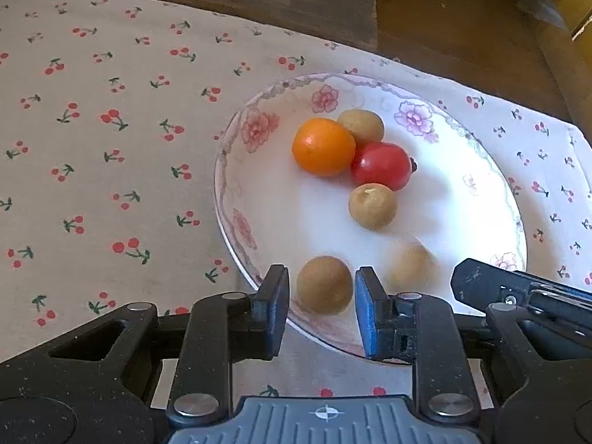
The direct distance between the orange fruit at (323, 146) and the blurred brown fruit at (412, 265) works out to three inches.
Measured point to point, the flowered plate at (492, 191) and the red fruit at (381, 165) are three inches apart.
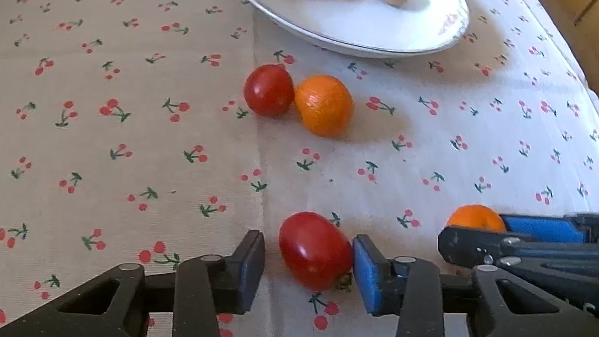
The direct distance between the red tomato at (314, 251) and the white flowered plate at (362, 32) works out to seven inches.
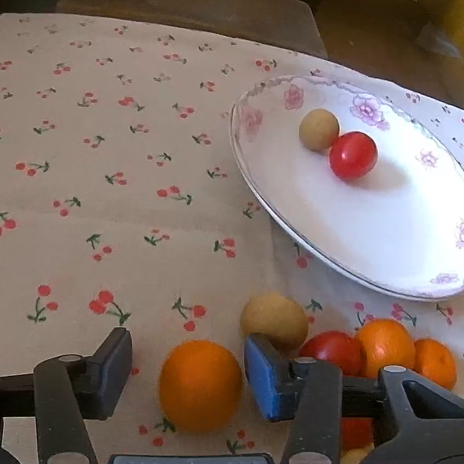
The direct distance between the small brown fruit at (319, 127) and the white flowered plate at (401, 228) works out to three inches.
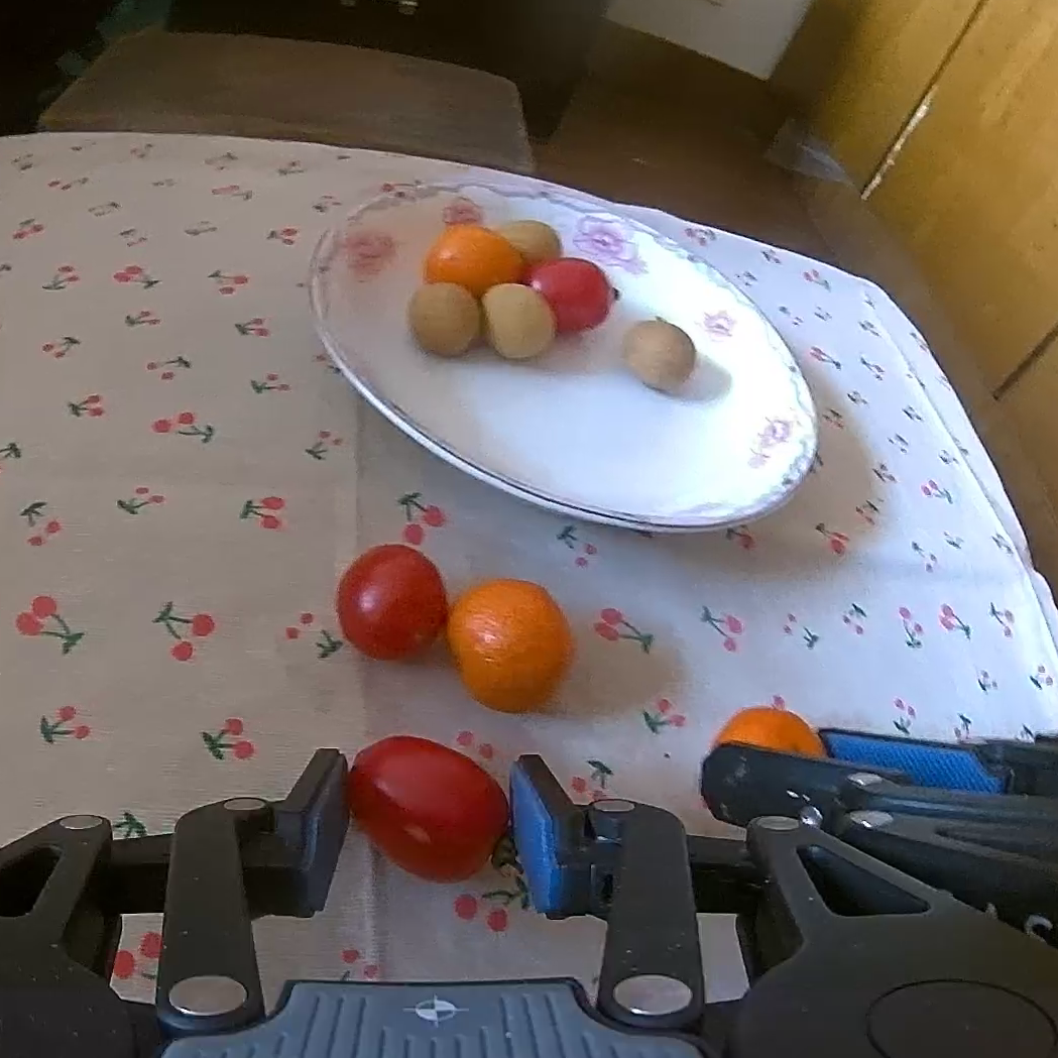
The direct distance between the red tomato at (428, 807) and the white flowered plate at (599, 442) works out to six inches.
